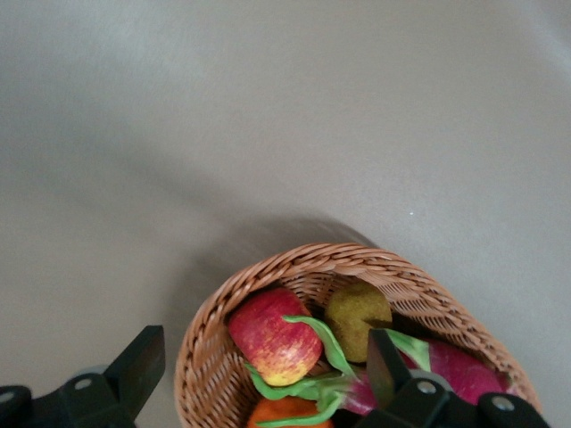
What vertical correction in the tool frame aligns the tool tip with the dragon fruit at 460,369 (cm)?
6.1 down
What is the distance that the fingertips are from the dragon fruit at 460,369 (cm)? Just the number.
17.8
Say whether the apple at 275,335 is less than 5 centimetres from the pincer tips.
no
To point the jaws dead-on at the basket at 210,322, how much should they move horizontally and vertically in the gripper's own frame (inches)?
1.9 to the left; 0.9 down
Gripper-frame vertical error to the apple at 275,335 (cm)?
2.8 down
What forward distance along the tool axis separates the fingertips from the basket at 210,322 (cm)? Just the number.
9.0
